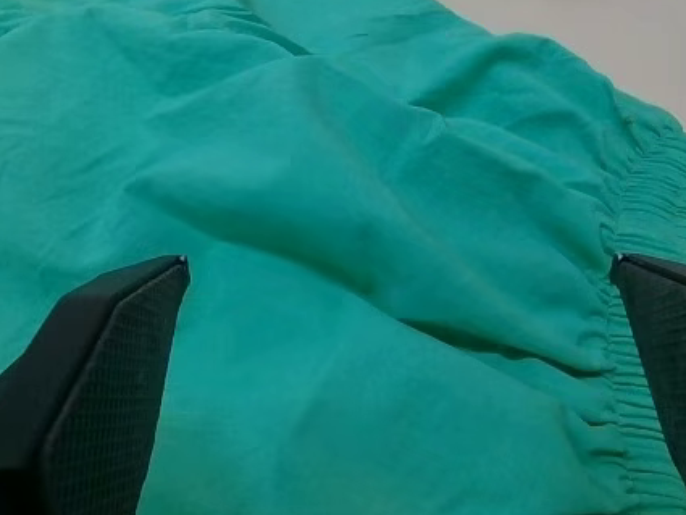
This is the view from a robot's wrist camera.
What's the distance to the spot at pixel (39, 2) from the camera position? The camera is 11.3 in from the spot at pixel (39, 2).
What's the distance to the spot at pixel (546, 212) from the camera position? The camera is 7.8 in from the spot at pixel (546, 212).
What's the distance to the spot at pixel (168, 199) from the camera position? The camera is 7.1 in from the spot at pixel (168, 199).
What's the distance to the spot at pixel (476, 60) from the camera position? The camera is 10.5 in from the spot at pixel (476, 60).
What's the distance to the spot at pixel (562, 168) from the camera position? The camera is 9.1 in from the spot at pixel (562, 168).
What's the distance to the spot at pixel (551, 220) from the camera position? The camera is 7.8 in from the spot at pixel (551, 220).
